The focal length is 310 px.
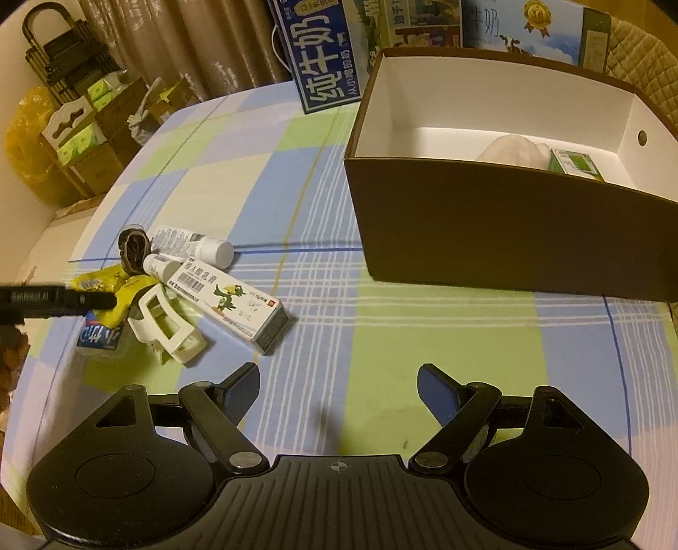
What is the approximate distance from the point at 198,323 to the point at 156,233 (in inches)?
6.18

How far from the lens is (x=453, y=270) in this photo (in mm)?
226

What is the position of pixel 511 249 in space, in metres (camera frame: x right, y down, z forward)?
(0.116, -0.029, 0.190)

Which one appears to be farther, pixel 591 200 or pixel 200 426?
pixel 591 200

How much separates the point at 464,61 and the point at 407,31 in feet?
0.480

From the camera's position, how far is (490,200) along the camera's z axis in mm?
160

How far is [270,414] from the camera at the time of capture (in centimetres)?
21.4

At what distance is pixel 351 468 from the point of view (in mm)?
55

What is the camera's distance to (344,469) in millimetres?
55

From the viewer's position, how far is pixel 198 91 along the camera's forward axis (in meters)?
1.300

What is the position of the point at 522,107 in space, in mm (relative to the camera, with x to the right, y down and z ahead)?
(225, -227, 294)

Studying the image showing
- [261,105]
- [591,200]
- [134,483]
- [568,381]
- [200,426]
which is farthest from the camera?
[261,105]

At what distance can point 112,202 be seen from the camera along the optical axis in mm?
440

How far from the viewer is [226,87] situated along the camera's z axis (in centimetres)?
135.6

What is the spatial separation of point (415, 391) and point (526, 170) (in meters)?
0.154

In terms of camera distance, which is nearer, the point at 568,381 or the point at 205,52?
the point at 568,381

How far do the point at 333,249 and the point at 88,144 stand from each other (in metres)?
1.131

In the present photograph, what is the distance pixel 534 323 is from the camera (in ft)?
0.694

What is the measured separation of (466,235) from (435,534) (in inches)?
7.15

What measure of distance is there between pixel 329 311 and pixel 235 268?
4.38 inches

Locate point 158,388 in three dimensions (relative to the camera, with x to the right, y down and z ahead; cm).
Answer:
(-16.0, 8.5, 24.0)

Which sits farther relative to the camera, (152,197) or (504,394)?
(152,197)

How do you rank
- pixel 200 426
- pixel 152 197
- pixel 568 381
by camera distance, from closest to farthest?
pixel 200 426 < pixel 568 381 < pixel 152 197
